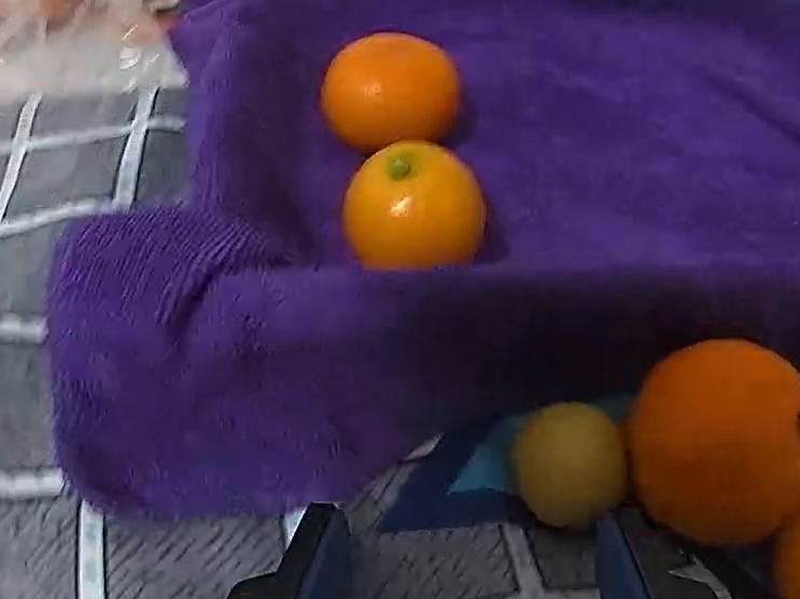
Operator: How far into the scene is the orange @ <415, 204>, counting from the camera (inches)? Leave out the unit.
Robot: 5.5
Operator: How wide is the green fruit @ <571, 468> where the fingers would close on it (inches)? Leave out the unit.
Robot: 0.9
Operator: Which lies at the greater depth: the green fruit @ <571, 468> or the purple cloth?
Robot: purple cloth
